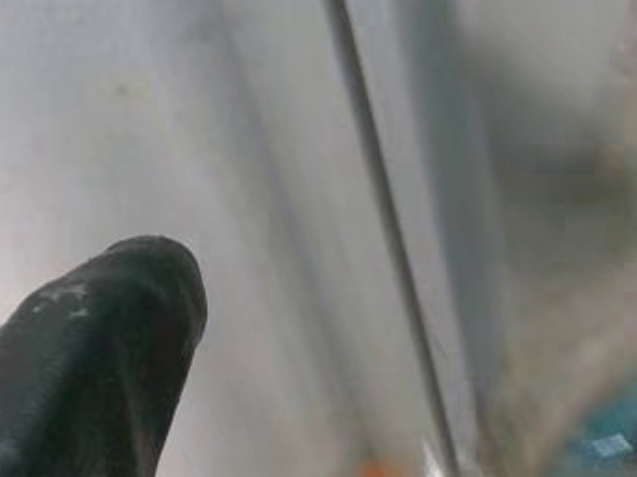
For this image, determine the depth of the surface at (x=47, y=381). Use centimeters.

6.7 centimeters.

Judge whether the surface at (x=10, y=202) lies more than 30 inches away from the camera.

Nope.

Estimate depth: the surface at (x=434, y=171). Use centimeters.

14.3 centimeters.

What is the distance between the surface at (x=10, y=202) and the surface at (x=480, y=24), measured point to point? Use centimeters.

57.8 centimeters.

